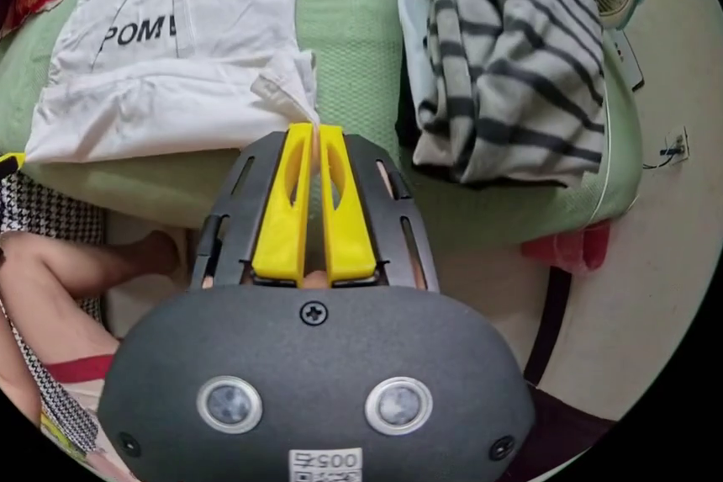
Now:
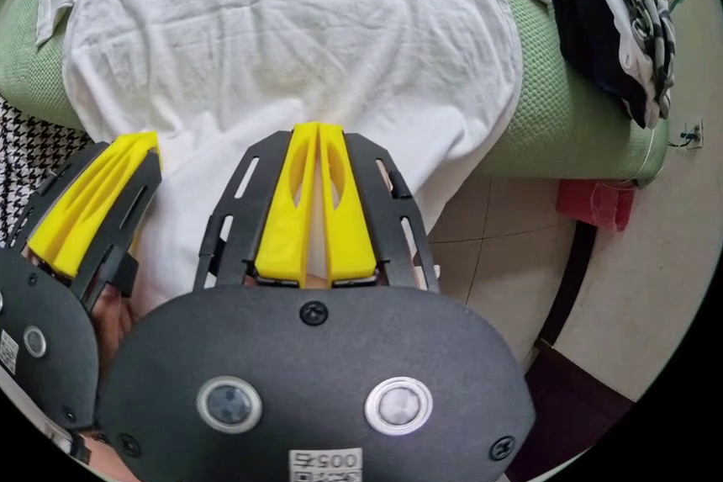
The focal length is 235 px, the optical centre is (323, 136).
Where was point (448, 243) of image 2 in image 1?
hidden
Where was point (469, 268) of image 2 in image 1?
hidden
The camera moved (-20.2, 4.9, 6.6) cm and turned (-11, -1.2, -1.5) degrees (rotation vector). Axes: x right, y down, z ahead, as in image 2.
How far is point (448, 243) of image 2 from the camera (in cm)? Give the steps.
In image 1: hidden, so can't triangulate
Depth by eye ~ 64.4 cm
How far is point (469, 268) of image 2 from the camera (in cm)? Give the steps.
In image 1: hidden, so can't triangulate
Depth by eye ~ 63.5 cm
